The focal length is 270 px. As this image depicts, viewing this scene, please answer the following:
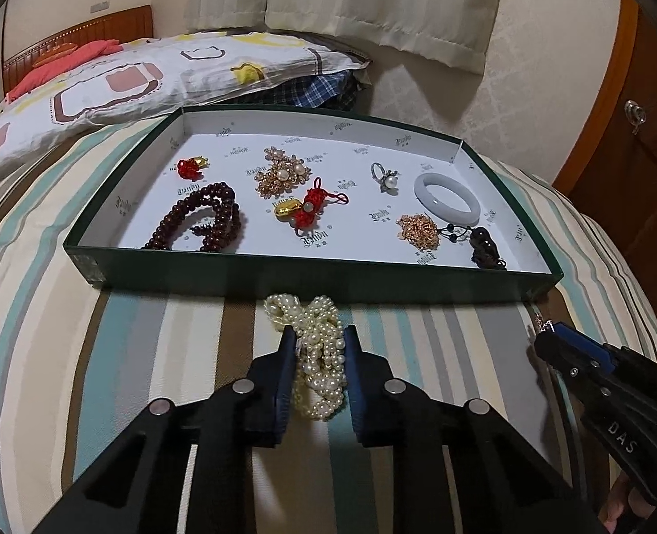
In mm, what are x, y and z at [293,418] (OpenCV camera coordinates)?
(-15, 66, 106)

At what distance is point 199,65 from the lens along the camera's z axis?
1.519 ft

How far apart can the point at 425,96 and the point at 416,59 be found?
0.436 feet

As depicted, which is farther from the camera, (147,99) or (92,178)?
(147,99)

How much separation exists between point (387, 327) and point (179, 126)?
27.4 centimetres

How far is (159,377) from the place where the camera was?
10.3cm

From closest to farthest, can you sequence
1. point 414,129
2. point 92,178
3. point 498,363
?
point 498,363 → point 92,178 → point 414,129

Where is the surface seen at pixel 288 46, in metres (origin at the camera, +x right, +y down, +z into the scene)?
(-0.115, -0.659, 0.619)

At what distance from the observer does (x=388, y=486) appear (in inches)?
3.53

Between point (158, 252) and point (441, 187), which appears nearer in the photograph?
point (158, 252)

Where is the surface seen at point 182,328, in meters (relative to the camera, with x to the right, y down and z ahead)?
(-0.073, 0.031, 0.121)

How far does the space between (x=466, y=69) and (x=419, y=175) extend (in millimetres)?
622

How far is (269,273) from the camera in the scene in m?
0.121

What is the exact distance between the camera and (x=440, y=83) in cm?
65.6

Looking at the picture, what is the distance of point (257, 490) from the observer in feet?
0.266

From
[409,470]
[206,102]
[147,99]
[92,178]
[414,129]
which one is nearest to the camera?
[409,470]

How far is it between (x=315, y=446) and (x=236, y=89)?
66.1 cm

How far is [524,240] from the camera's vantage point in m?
0.197

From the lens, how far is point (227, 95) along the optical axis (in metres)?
0.497

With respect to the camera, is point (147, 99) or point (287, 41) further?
point (287, 41)

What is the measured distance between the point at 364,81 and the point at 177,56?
0.605 metres

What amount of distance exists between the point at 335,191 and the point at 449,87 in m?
0.745

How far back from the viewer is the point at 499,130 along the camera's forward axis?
24.77 inches
